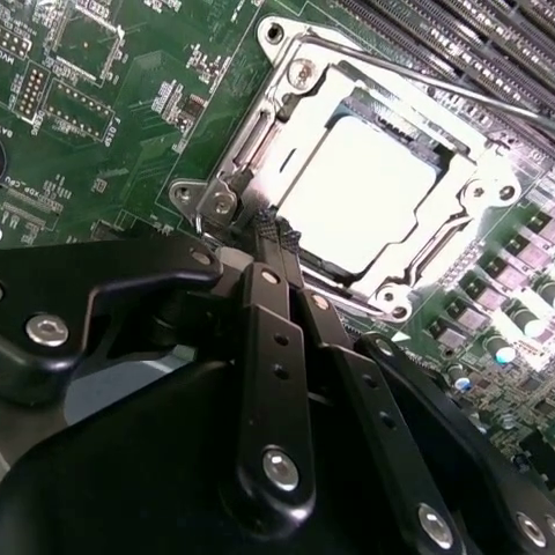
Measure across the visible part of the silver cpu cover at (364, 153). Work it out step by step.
Actual size ≈ 6.4 cm
Edges: (307, 260), (405, 79)
Apparent size = √((405 − 307)² + (260 − 79)²) = 206 px
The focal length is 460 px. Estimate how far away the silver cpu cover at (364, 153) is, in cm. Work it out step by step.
Distance = focal length × actual size / apparent size = 460 × 6.4 / 206 = 14.3 cm
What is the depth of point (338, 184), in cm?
14.4
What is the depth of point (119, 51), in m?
0.133
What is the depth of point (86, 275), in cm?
8.9
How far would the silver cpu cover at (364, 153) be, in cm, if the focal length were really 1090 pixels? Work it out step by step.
Distance = focal length × actual size / apparent size = 1090 × 6.4 / 206 = 33.9 cm
